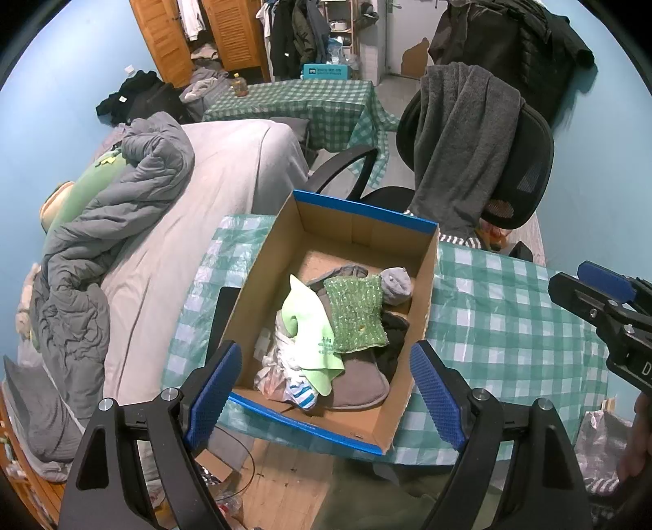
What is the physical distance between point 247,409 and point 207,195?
0.82 meters

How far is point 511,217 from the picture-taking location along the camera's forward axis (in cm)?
53.5

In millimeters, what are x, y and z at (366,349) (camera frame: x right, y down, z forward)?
(58, 103, 335)

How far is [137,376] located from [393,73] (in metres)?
3.33

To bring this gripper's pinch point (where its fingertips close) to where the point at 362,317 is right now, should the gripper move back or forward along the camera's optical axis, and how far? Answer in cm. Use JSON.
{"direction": "forward", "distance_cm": 19.7}

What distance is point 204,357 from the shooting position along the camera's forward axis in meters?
0.38

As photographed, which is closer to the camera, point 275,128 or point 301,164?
point 275,128

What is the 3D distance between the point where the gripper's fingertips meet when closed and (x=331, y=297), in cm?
20.7

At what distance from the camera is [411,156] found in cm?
65.9

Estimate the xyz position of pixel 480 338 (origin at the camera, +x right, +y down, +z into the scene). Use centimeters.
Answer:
(26.3, 10.7, 35.4)

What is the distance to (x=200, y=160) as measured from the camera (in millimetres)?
974

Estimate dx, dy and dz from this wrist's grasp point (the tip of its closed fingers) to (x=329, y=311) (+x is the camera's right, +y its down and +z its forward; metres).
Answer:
(0.007, 0.015, 0.211)

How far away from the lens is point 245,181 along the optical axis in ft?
2.96

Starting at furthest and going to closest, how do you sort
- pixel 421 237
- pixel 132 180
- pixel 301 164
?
pixel 301 164 > pixel 132 180 > pixel 421 237

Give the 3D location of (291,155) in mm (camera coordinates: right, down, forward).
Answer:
(-162, -584, 1113)

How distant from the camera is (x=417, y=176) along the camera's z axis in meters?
0.68

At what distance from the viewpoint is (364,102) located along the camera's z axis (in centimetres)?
119.2

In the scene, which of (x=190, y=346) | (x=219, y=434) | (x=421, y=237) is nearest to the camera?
(x=421, y=237)

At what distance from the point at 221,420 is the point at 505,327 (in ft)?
1.68

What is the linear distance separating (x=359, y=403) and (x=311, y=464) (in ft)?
2.78

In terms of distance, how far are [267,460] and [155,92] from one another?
2268 millimetres

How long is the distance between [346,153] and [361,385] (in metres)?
0.60

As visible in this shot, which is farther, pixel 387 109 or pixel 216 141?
pixel 387 109

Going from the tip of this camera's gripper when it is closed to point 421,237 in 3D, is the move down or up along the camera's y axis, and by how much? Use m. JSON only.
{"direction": "up", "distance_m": 0.091}

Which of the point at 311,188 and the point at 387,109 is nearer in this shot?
the point at 311,188

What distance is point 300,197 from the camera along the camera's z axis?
1.225ft

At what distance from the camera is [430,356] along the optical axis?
0.320ft
